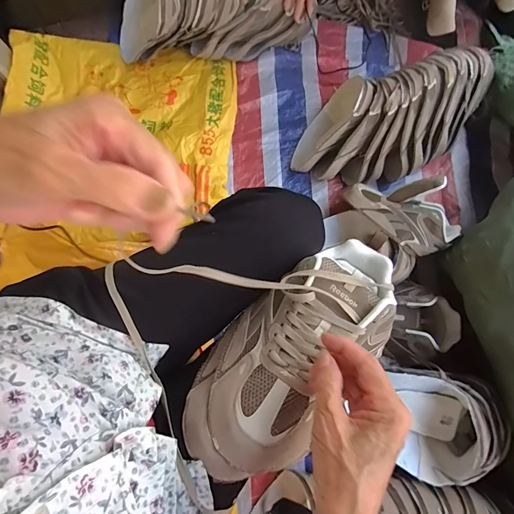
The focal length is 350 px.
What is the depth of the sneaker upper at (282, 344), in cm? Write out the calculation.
Opposite edges: (374, 250), (208, 474)
True size ≈ 29.0 cm
Size in pixels = √((374 - 208)² + (474 - 250)²) = 279 px
Depth = focal length · true size / size in pixels = 350 · 29.0 / 279 = 36.4 cm
